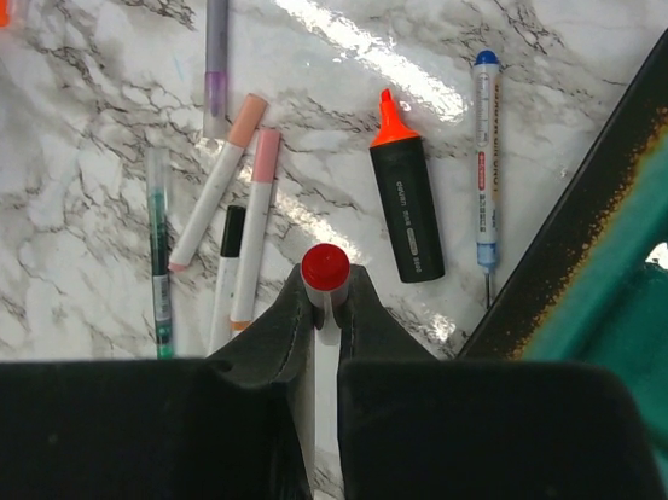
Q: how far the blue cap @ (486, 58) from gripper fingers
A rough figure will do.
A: 14 cm
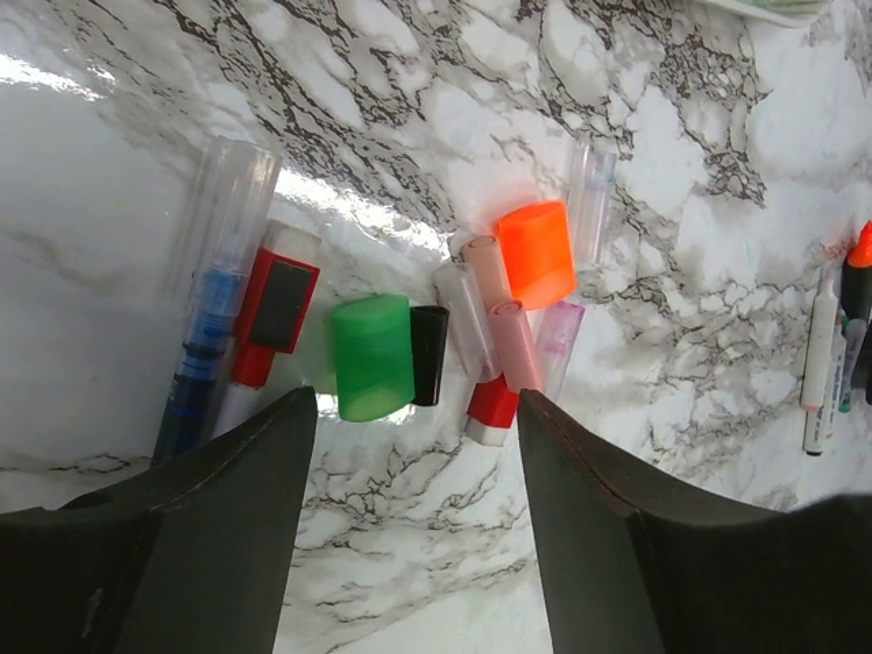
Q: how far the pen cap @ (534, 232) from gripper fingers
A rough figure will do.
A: 7 cm
